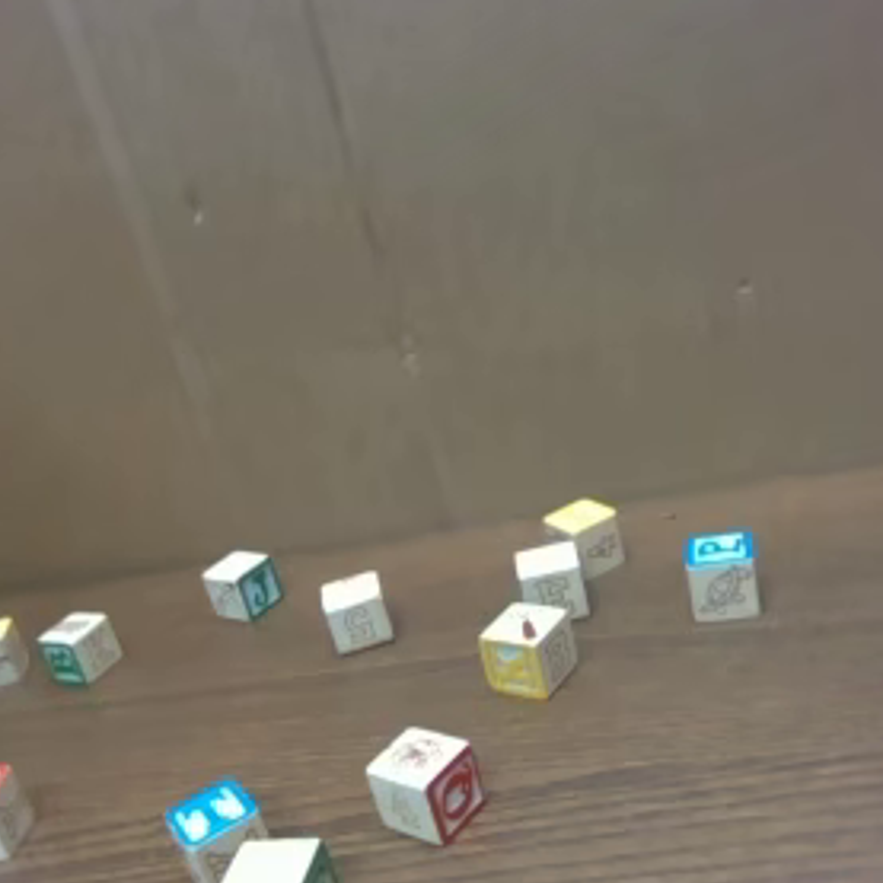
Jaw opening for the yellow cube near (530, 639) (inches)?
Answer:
around 1.6 inches
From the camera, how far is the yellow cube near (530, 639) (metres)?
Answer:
around 0.450 metres
